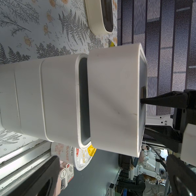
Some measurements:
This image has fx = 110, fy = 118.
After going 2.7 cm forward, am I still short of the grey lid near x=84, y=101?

yes

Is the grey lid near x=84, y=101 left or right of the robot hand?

left

